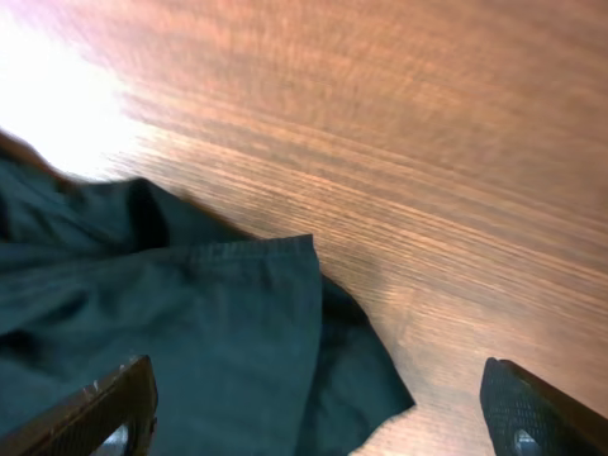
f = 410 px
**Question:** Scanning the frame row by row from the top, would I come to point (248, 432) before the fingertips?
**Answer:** no

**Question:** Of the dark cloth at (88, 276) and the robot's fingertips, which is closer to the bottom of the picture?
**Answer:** the robot's fingertips

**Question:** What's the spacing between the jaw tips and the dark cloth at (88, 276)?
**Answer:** 119 mm

